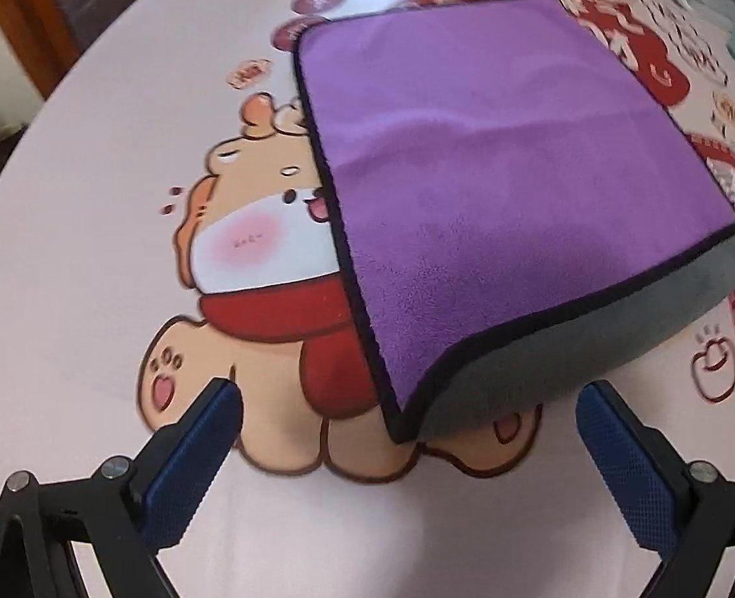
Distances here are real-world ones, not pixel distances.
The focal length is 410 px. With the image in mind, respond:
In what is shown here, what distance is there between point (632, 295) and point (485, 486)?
0.390 feet

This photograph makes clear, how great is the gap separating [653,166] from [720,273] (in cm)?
9.5

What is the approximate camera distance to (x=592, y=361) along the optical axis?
16.8 cm

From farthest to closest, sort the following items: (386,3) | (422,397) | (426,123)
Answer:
(386,3)
(426,123)
(422,397)

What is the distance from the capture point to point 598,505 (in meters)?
0.156

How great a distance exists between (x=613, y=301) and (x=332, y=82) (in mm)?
235

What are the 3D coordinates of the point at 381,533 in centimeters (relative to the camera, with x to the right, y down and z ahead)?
(0.4, 10.7, 16.2)

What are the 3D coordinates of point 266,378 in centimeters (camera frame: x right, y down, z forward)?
(-5.0, 3.9, 19.3)

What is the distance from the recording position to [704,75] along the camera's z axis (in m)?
0.276

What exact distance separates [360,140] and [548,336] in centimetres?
16.1

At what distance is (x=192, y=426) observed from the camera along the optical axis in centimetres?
8.9

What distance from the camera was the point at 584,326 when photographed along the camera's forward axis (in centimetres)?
16.7

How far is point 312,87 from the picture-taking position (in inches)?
10.34

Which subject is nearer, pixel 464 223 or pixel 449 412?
pixel 449 412

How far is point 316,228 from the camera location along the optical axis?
8.75 inches

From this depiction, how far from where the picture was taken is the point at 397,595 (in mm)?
150

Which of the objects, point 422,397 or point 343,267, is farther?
point 343,267
